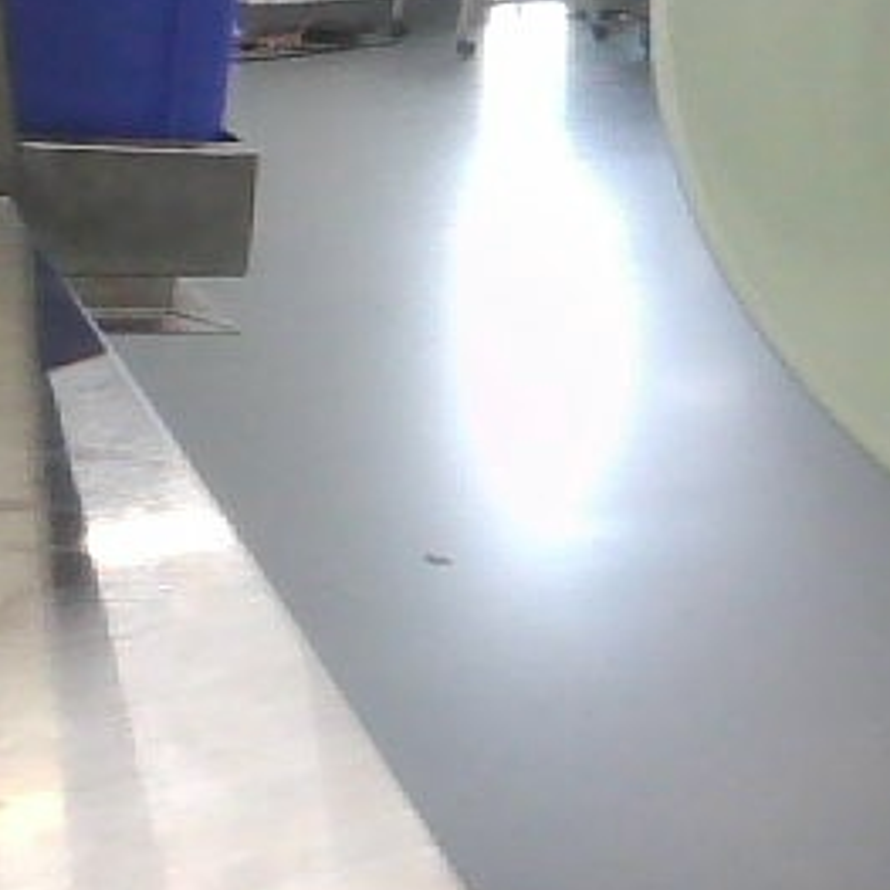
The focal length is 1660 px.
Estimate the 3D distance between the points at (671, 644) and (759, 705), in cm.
17.1
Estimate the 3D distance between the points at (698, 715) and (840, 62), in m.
1.590
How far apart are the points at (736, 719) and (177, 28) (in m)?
1.138
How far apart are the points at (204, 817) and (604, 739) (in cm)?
146.4
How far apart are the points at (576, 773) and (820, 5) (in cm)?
147.8
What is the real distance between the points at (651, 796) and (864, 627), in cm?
45.1
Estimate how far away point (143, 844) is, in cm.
32.1
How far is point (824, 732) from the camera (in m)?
1.716
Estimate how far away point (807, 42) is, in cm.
24.7
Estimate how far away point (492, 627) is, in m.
1.948
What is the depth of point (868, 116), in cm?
24.0
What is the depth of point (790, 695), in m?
1.795
